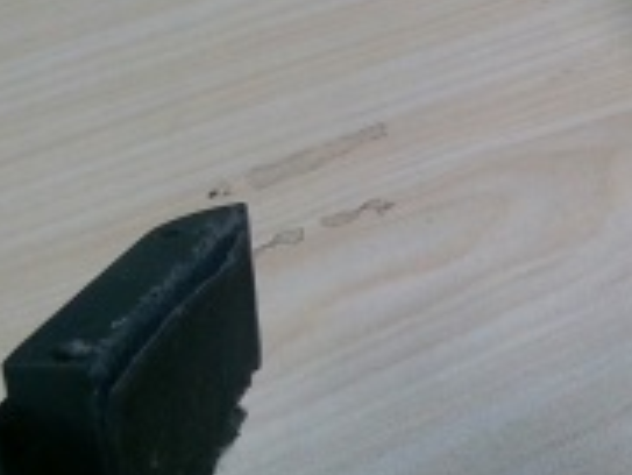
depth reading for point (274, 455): 170 millimeters
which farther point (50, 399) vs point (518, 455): Point (518, 455)
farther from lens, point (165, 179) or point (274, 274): Point (165, 179)
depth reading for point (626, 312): 162 millimeters
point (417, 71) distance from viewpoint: 227 millimeters
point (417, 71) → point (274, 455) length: 119 millimeters
